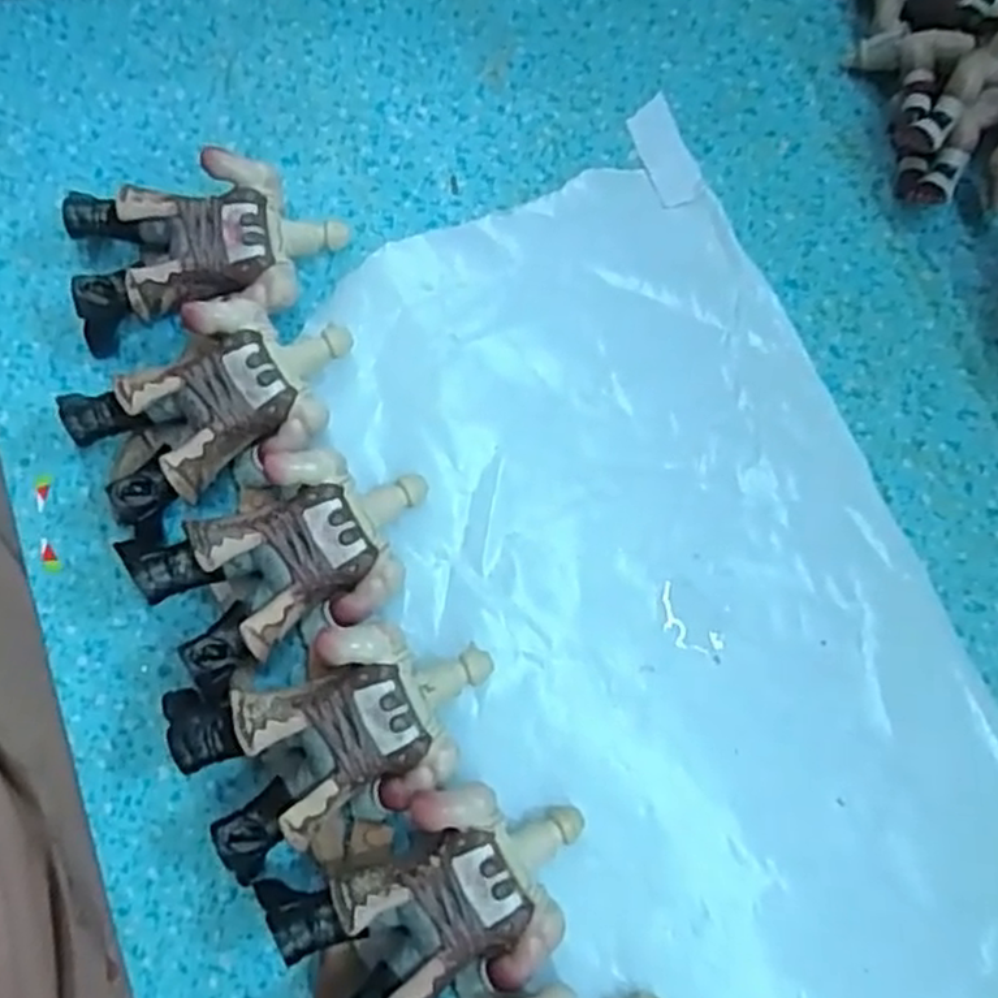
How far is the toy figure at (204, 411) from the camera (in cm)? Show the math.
Opposite edges: (111, 508), (350, 334)
Physical span ≈ 6.3 cm
Span in pixels = √((350 - 111)² + (508 - 334)²) = 296 px
Focal length ≈ 950 px
Depth = focal length · physical span / span in pixels = 950 · 6.3 / 296 = 20.2 cm
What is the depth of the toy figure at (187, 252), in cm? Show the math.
Opposite edges: (73, 300), (347, 228)
Physical span ≈ 6.4 cm
Span in pixels = √((347 - 73)² + (300 - 228)²) = 283 px
Depth = focal length · physical span / span in pixels = 950 · 6.4 / 283 = 21.5 cm
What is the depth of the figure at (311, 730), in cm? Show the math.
Opposite edges: (226, 867), (489, 656)
Physical span ≈ 6.6 cm
Span in pixels = √((489 - 226)² + (867 - 656)²) = 337 px
Depth = focal length · physical span / span in pixels = 950 · 6.6 / 337 = 18.6 cm
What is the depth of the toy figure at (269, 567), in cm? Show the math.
Opposite edges: (134, 583), (426, 484)
Physical span ≈ 6.3 cm
Span in pixels = √((426 - 134)² + (583 - 484)²) = 308 px
Depth = focal length · physical span / span in pixels = 950 · 6.3 / 308 = 19.4 cm
